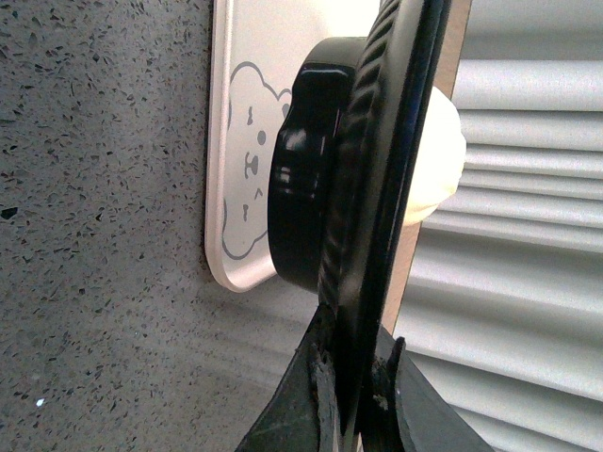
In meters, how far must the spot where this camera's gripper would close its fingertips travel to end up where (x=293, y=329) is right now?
0.255

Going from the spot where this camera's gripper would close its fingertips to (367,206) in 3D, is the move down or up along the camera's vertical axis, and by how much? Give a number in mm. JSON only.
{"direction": "up", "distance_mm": 27}

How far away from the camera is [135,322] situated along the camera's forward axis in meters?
0.157

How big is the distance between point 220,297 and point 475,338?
0.406m

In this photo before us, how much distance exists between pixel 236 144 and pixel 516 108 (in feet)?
1.125

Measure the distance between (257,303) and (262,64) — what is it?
0.515ft

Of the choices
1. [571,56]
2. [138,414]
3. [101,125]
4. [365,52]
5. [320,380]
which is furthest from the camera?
[571,56]

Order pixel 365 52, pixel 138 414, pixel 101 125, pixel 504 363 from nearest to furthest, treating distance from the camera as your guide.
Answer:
pixel 365 52, pixel 101 125, pixel 138 414, pixel 504 363

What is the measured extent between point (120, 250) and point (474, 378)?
0.519m

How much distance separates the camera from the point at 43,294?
0.386 feet

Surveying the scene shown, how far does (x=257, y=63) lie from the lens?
0.213m

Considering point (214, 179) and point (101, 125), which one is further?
point (214, 179)

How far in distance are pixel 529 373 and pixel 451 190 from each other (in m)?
0.450

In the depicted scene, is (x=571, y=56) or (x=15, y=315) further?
(x=571, y=56)

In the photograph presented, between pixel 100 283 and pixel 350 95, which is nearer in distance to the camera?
pixel 350 95

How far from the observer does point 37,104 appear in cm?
10.8

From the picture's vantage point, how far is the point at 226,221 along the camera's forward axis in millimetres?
205

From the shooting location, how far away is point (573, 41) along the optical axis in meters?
0.393

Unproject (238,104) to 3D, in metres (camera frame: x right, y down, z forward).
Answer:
(-0.034, -0.068, 0.200)

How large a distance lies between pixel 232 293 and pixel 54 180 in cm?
13.1

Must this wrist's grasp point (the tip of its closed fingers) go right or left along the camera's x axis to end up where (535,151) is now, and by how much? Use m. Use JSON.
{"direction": "right", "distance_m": 0.246}

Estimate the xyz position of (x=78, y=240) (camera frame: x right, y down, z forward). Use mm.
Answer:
(-76, 3, 127)

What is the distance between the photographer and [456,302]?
20.00 inches

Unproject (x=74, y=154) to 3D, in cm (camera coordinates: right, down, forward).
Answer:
(-7.4, -2.5, 12.1)

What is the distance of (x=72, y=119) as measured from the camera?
118mm

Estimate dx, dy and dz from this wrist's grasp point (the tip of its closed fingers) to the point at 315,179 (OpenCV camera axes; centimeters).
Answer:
(-0.4, -3.7, 0.5)

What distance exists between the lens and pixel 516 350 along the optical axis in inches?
18.68
